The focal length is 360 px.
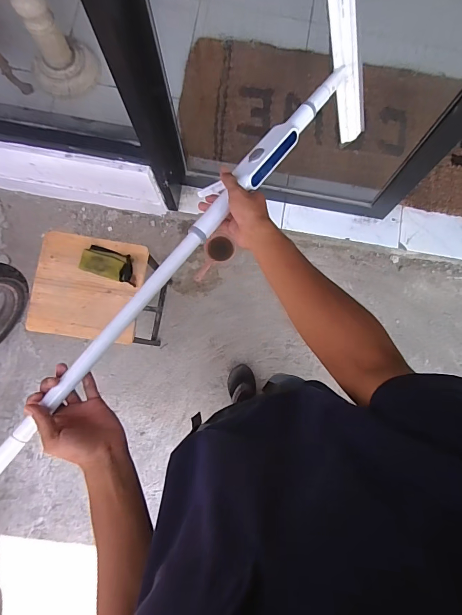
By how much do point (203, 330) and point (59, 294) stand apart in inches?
22.29

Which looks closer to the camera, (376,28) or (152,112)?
(152,112)

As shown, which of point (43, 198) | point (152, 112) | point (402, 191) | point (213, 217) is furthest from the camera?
point (43, 198)

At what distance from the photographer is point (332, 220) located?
57.42 inches

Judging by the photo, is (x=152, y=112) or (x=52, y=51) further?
(x=52, y=51)

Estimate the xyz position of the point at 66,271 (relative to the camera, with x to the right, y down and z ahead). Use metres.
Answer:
(-0.458, -0.098, 1.062)

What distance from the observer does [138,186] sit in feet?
4.207

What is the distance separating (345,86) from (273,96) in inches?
38.72

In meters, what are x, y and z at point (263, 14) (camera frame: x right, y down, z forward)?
(0.147, -1.233, 1.566)

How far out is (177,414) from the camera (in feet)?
4.604

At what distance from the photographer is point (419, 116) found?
150.6 cm

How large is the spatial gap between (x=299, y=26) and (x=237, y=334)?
1.324 meters

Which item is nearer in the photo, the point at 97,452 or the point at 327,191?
the point at 97,452

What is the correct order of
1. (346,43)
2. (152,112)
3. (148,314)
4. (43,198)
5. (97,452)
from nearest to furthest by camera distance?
(97,452) → (346,43) → (152,112) → (148,314) → (43,198)

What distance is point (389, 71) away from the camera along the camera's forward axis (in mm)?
1452

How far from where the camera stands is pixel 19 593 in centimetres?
132.4

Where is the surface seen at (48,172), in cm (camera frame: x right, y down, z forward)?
(-61.8, -45.8, 131.7)

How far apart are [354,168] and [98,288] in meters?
1.132

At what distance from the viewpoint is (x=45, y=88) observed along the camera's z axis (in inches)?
63.23

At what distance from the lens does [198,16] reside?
1594 millimetres

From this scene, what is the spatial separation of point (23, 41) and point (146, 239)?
905mm

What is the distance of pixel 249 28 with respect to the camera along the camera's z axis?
160.5 cm

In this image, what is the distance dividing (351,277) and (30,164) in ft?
4.093
